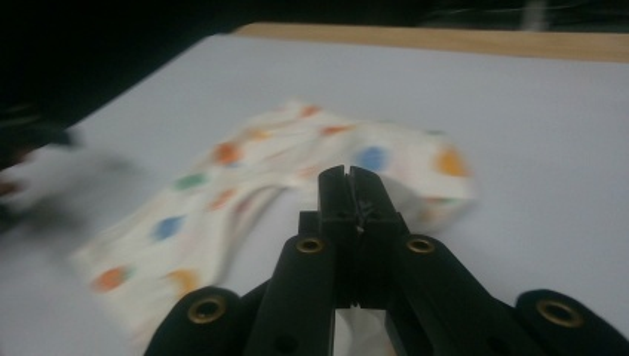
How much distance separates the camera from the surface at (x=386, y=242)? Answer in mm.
approx. 77 mm

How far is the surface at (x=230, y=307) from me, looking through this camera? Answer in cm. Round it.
approx. 6 cm

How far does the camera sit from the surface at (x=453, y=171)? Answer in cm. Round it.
approx. 26 cm

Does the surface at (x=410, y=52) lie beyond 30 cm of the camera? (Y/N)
Y

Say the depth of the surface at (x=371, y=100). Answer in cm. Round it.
approx. 36 cm

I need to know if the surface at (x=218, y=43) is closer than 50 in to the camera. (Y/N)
Y

